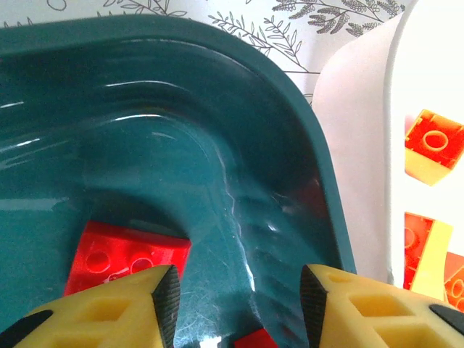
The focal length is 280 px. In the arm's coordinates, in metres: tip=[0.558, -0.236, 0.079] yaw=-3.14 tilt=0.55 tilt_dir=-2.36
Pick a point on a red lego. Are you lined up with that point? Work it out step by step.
Red lego: pixel (123, 254)
Where the gripper would land: (198, 238)
Offset right in the picture ≈ -0.035 m
Offset up in the picture ≈ 0.002 m
Picture right, in the arm's axes = (cos(yaw), sin(yaw)) = (cos(-3.14), sin(-3.14)) = (-1.000, -0.002)
Picture up, in the arm's axes = (-sin(yaw), cos(yaw)) = (0.002, -1.000)
Move = offset right × picture right + offset up × picture up = -0.035 × (-1.000, -0.002) + 0.002 × (0.002, -1.000) = (0.035, -0.002) m
Goal = tip + move = (0.558, -0.236) + (0.035, -0.002) = (0.593, -0.238) m
Length of the move = √(0.035² + (-0.002)²) = 0.035 m
Lined up (within 0.02 m)? 0.035 ≥ 0.02, so no
